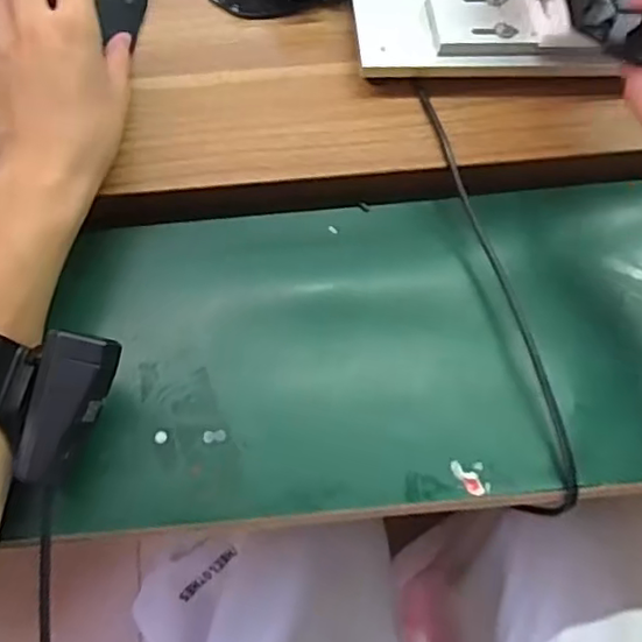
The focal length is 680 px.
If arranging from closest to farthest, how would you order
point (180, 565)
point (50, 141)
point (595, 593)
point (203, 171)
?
point (50, 141) → point (203, 171) → point (595, 593) → point (180, 565)

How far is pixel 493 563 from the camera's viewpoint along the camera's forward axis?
1.899 feet

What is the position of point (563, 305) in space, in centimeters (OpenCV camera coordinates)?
(14.2, -1.5, 44.7)

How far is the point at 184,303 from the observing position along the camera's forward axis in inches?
15.82

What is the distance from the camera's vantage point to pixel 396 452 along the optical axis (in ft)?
1.271

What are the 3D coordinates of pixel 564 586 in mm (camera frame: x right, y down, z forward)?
(150, 161, 515)

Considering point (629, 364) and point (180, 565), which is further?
point (180, 565)

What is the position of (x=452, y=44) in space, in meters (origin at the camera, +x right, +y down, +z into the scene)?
(0.083, -0.178, 0.428)

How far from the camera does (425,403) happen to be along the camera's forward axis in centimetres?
39.7

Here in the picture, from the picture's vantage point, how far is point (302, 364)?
0.398 meters

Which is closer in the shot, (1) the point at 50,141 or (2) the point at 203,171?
(1) the point at 50,141

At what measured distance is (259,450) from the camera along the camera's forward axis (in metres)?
0.378

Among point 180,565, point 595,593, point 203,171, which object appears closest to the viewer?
point 203,171

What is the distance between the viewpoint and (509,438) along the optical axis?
0.397m

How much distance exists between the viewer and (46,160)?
0.335 meters

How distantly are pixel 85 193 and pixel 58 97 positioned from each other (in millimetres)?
54

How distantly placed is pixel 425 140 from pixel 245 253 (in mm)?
134

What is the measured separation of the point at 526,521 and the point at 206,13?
425 millimetres

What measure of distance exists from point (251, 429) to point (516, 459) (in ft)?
0.451

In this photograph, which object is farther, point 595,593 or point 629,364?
point 595,593

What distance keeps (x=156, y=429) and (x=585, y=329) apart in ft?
0.849

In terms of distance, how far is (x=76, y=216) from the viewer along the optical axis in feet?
1.131

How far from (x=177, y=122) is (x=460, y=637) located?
1.482 feet
